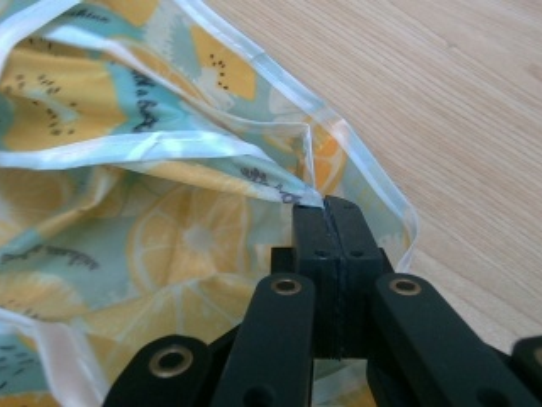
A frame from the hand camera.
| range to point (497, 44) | 0.17m. |
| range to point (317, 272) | 0.08m. |
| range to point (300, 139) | 0.15m. |
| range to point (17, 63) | 0.15m. |
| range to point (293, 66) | 0.17m. |
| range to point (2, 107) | 0.15m. |
